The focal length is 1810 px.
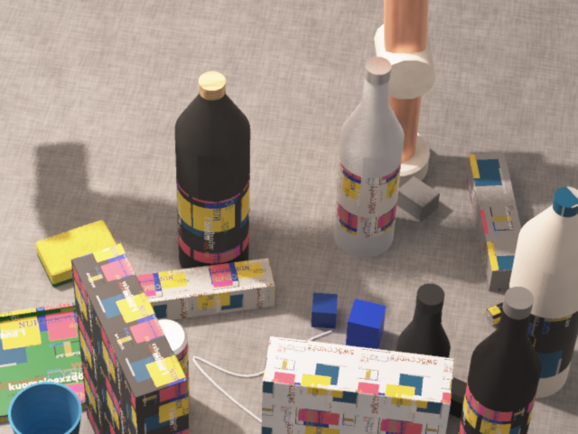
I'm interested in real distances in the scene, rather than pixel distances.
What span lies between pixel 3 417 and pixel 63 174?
0.39 m

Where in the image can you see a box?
(494,215)

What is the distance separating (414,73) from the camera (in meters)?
2.20

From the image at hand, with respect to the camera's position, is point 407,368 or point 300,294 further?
point 300,294

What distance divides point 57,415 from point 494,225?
1.963ft

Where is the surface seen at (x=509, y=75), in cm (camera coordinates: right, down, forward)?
(30.5, -19.5, 249.7)

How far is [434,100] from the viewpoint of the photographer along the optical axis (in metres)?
2.46

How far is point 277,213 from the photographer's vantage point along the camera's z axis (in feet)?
7.62

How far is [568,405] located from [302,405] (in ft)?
1.49

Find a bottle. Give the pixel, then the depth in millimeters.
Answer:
(368, 168), 2152 millimeters

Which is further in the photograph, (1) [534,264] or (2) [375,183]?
(2) [375,183]

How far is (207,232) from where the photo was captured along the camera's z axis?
217.1cm

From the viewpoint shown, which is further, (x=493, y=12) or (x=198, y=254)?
(x=493, y=12)

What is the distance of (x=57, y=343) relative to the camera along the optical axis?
2.18 meters

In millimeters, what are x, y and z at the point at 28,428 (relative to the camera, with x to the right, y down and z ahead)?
(-297, 240, 2061)

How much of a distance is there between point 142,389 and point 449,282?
59.0 cm

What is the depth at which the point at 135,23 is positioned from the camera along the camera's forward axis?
100.20 inches

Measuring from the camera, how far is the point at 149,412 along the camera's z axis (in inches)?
71.15

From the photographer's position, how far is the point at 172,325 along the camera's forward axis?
6.672ft
